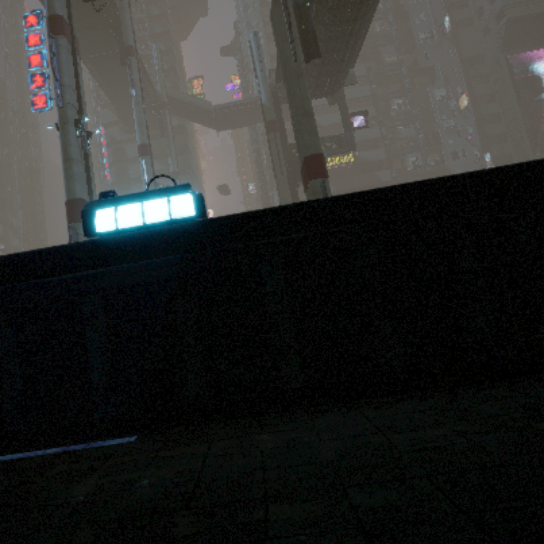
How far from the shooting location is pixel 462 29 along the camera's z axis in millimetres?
64575

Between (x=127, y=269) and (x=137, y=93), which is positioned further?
(x=137, y=93)

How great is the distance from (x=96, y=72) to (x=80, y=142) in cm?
3076

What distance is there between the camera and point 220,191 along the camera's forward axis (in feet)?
215

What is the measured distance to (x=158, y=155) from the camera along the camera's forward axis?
60.0 meters

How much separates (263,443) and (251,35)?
38.3 m

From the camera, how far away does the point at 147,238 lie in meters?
4.40

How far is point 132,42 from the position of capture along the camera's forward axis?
3506cm

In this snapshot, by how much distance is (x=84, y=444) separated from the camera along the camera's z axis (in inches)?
158

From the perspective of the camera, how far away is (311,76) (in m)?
28.8

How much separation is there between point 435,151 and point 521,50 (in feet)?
58.0

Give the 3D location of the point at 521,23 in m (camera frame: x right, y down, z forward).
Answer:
(32.08, -32.53, 59.02)

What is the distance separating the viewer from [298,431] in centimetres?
350

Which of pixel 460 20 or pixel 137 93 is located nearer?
pixel 137 93

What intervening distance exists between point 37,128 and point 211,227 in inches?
3192

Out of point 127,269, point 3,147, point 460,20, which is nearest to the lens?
point 127,269

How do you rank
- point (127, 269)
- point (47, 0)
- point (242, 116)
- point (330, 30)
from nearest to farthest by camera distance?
1. point (127, 269)
2. point (47, 0)
3. point (330, 30)
4. point (242, 116)

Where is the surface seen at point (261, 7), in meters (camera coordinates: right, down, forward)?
(-1.82, -39.41, 62.40)

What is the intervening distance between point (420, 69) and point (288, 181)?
1577 inches

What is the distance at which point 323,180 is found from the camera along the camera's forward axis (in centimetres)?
1729

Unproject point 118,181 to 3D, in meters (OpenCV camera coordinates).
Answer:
(-22.02, -12.88, 58.52)

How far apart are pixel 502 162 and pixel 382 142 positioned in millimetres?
17357

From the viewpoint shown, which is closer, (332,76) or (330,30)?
(330,30)
